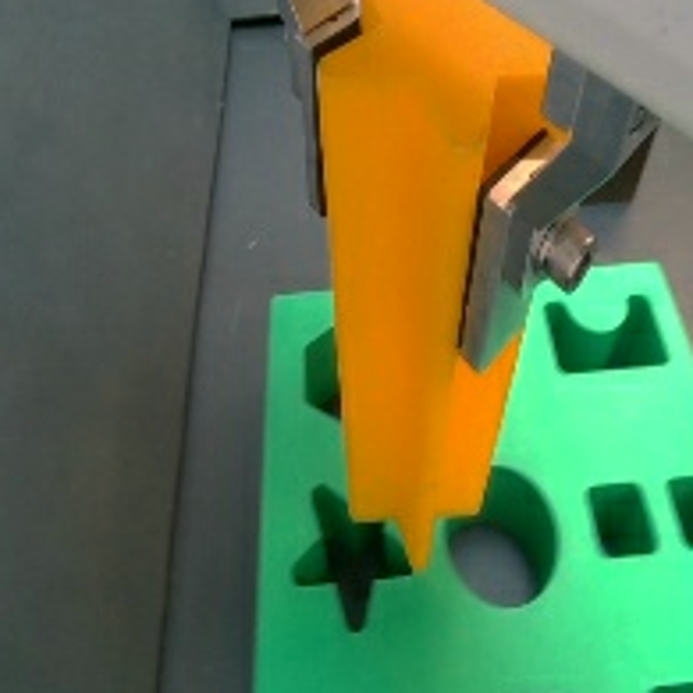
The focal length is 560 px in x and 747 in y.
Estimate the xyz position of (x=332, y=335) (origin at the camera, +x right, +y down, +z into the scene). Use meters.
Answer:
(-0.008, -0.004, 0.322)

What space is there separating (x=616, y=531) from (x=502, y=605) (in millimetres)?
66

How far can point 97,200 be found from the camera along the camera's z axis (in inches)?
14.04

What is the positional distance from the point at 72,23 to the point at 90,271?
0.501 feet

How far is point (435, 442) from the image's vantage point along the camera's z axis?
0.589 ft

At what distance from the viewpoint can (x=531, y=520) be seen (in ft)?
0.912

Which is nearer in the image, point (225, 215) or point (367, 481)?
point (367, 481)

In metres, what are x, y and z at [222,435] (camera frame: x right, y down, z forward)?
(-0.076, 0.041, 0.347)

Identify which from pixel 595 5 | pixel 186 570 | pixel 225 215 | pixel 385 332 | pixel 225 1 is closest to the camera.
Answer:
pixel 595 5

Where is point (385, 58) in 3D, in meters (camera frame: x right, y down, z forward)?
(0.009, -0.050, 0.128)

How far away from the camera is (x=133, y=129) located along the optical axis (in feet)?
1.317

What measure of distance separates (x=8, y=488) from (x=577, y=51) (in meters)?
0.274

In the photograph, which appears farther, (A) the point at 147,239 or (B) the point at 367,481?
(A) the point at 147,239

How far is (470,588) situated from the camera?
0.934ft

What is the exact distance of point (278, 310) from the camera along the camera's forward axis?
32.4cm

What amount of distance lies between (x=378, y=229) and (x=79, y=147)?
0.938 ft

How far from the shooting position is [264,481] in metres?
0.275

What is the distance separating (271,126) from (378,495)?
1.114 feet

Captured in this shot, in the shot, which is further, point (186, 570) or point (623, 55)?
point (186, 570)

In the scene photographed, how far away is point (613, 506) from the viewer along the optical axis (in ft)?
0.891

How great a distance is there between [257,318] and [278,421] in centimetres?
11.0

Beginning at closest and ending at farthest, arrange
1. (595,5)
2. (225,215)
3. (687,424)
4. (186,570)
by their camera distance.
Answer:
(595,5) < (687,424) < (186,570) < (225,215)

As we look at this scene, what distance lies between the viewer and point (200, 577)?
0.306 m
